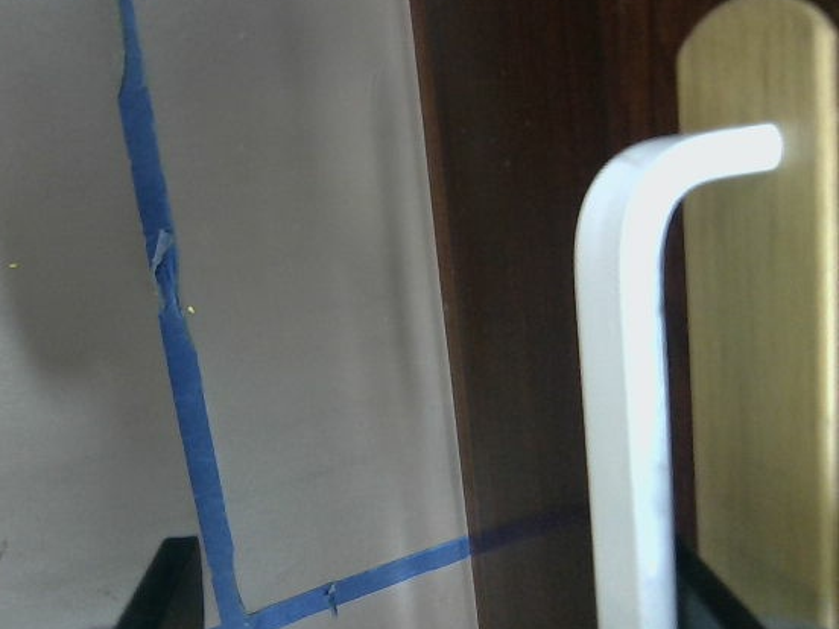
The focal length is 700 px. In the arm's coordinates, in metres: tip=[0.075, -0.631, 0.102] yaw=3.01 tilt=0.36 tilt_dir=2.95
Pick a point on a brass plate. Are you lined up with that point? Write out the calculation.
Brass plate: pixel (763, 310)
Spot straight below the gripper: (288, 417)
Offset right in the picture ≈ 0.044 m
Offset up in the picture ≈ 0.059 m
Picture right, in the arm's axes = (cos(yaw), sin(yaw)) = (cos(3.01), sin(3.01)) = (-0.991, 0.131)
Picture up, in the arm's axes = (-sin(yaw), cos(yaw)) = (-0.131, -0.991)
Move = offset right · picture right + offset up · picture up = 0.044 · (-0.991, 0.131) + 0.059 · (-0.131, -0.991) = (-0.051, -0.053) m
Target = tip + move = (0.075, -0.631) + (-0.051, -0.053) = (0.024, -0.684) m
Distance to move = √((-0.051)² + (-0.053)²) = 0.074 m
Lined up (within 0.02 m)? 0.074 ≥ 0.02, so no
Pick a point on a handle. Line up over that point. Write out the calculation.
Handle: pixel (622, 415)
Spot straight below the gripper: (288, 417)
Offset right in the picture ≈ 0.018 m
Offset up in the picture ≈ 0.042 m
Picture right, in the arm's axes = (cos(yaw), sin(yaw)) = (cos(3.01), sin(3.01)) = (-0.991, 0.131)
Picture up, in the arm's axes = (-sin(yaw), cos(yaw)) = (-0.131, -0.991)
Move = offset right · picture right + offset up · picture up = 0.018 · (-0.991, 0.131) + 0.042 · (-0.131, -0.991) = (-0.023, -0.039) m
Target = tip + move = (0.075, -0.631) + (-0.023, -0.039) = (0.052, -0.670) m
Distance to move = √((-0.023)² + (-0.039)²) = 0.045 m
Lined up already (within 0.02 m)? 0.045 ≥ 0.02, so no
